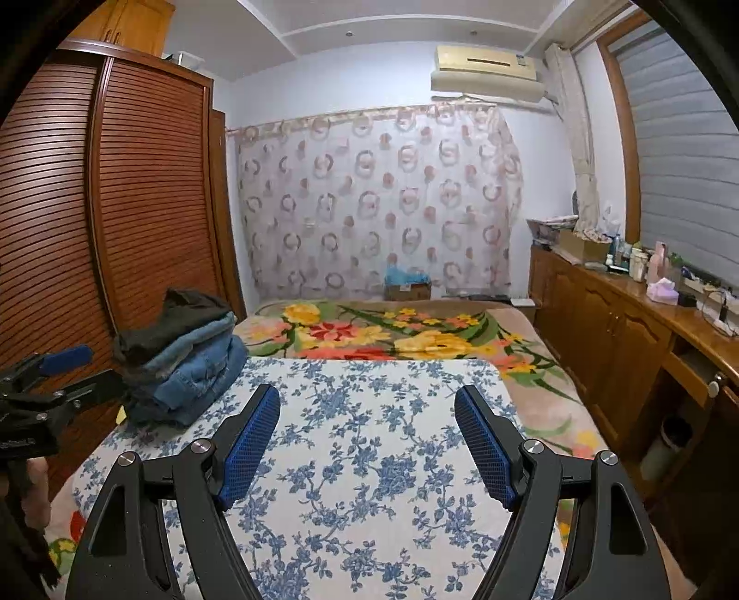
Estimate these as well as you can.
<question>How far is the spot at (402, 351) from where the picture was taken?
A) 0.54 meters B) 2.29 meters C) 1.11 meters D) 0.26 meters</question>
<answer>C) 1.11 meters</answer>
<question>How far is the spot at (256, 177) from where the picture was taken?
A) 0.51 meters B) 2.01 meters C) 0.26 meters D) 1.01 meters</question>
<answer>B) 2.01 meters</answer>
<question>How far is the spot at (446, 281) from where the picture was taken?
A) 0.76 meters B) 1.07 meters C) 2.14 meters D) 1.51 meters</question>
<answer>C) 2.14 meters</answer>
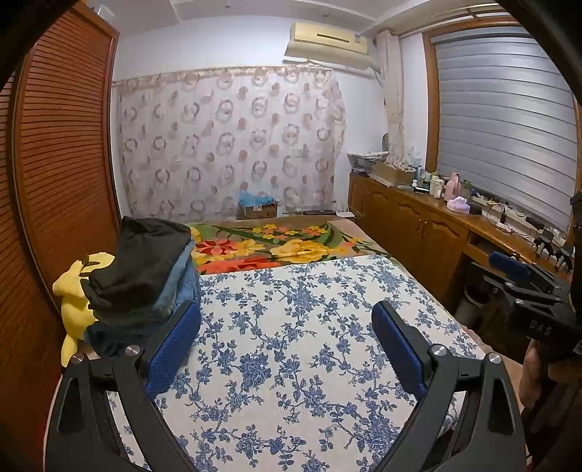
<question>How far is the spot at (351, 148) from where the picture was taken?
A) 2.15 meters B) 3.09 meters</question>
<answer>A) 2.15 meters</answer>
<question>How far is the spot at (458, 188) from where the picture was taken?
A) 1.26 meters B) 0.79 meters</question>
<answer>A) 1.26 meters</answer>
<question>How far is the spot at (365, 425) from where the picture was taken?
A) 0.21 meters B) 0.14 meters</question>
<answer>A) 0.21 meters</answer>
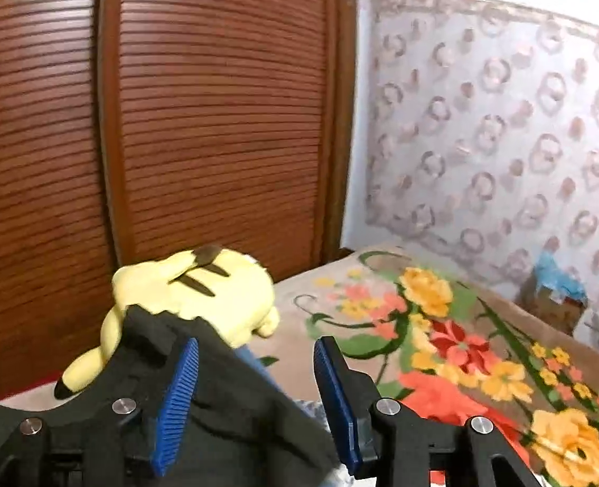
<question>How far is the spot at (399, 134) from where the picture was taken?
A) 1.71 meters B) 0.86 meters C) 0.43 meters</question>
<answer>A) 1.71 meters</answer>
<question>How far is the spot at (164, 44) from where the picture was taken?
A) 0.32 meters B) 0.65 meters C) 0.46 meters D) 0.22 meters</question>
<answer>B) 0.65 meters</answer>
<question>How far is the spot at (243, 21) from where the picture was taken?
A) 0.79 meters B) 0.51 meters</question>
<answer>A) 0.79 meters</answer>
